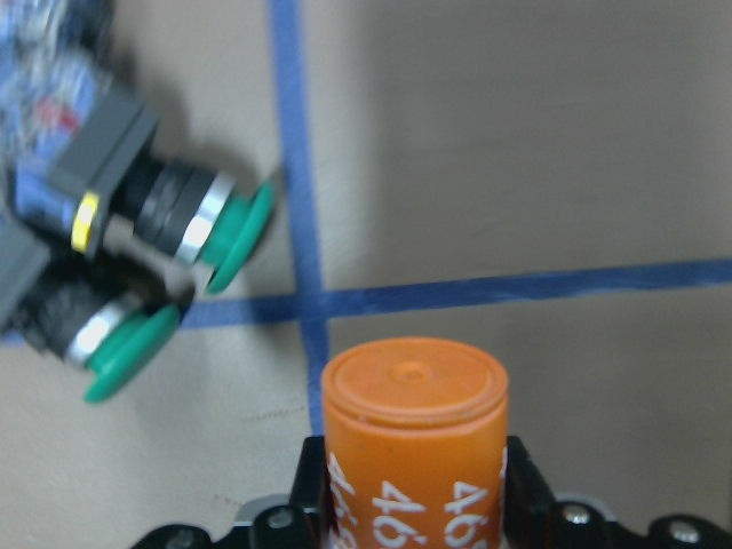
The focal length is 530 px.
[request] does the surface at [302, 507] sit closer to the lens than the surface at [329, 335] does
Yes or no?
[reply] Yes.
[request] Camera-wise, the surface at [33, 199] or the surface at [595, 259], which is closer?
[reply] The surface at [33, 199].
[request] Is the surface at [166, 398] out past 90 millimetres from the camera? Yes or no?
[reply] Yes.
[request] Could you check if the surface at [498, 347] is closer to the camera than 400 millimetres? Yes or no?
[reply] Yes.
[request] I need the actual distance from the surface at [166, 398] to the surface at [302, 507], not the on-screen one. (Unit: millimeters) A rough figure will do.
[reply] 99 millimetres.
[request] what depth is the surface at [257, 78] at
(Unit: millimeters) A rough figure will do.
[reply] 173 millimetres.
